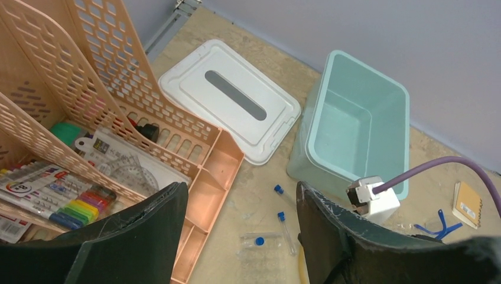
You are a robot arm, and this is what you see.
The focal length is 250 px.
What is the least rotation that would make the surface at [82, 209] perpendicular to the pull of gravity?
48 degrees
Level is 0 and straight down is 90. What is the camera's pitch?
60 degrees
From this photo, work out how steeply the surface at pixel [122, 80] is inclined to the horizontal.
90 degrees
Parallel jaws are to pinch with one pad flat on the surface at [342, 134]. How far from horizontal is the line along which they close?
89 degrees
